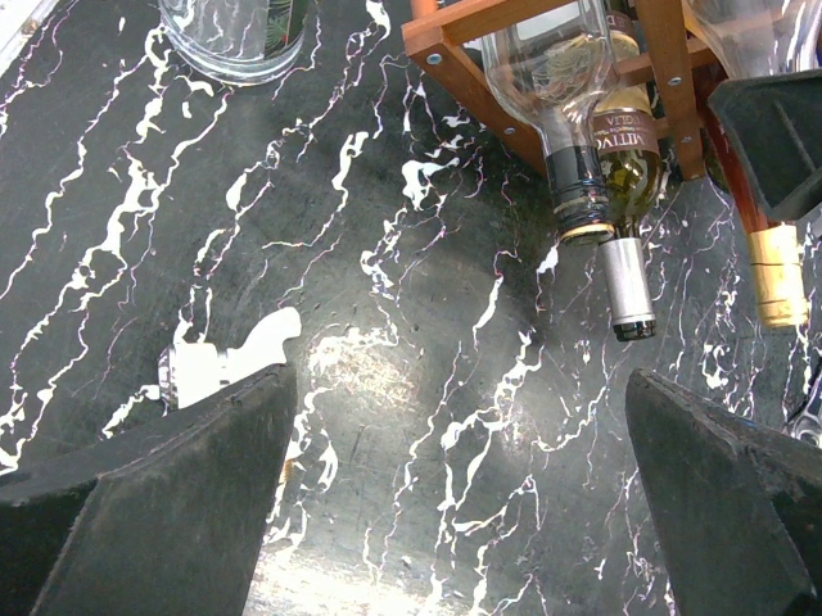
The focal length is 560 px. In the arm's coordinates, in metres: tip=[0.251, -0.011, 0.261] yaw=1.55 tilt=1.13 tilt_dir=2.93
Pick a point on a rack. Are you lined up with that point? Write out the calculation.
Rack: at (478, 90)
Going straight down, the gripper lands at: (326, 411)
Gap right in the picture ≈ 0.053 m
Gap up in the picture ≈ 0.171 m
Picture right, in the arm's axes = (cos(yaw), sin(yaw)) = (cos(1.55), sin(1.55)) = (0.021, 1.000)
Picture up, in the arm's axes = (-sin(yaw), cos(yaw)) = (-1.000, 0.021)
Move = gap right · picture right + gap up · picture up = 0.053 · (0.021, 1.000) + 0.171 · (-1.000, 0.021) = (-0.170, 0.057) m
Target = tip + move = (0.251, -0.011) + (-0.170, 0.057) = (0.081, 0.046) m
Distance to move = √((-0.170)² + 0.057²) = 0.179 m
Lined up (within 0.02 m)? 0.179 ≥ 0.02, so no
